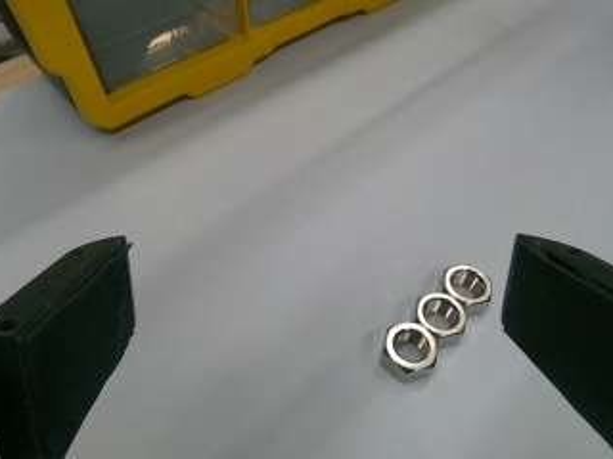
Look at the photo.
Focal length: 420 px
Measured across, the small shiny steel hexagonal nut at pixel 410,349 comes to 2.2 cm.
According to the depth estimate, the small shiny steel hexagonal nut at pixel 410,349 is 18.2 cm from the camera.
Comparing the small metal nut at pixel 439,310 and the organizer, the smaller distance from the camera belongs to the small metal nut.
